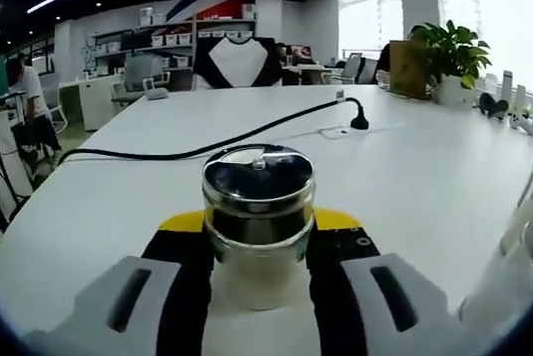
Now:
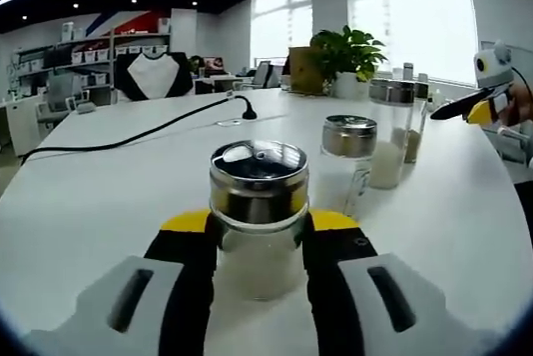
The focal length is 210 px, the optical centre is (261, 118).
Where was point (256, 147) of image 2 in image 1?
moved
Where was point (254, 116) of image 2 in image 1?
[365, 125]
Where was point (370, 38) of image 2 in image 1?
[475, 37]
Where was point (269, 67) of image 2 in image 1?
[362, 60]
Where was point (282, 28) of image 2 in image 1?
[372, 19]
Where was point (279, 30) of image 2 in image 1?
[369, 21]
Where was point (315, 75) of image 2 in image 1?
[419, 75]
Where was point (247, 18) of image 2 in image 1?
[334, 7]
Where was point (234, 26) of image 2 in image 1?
[321, 15]
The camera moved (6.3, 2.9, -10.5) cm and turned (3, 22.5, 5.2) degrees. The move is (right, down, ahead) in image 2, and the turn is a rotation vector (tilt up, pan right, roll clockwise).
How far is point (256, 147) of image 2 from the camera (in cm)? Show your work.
In image 1: it moved, so can't triangulate
Estimated depth ≈ 9.9 cm
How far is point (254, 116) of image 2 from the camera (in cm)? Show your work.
In image 1: (365, 125)
Lens distortion: too large to triangulate
Estimated depth ≈ 51.6 cm
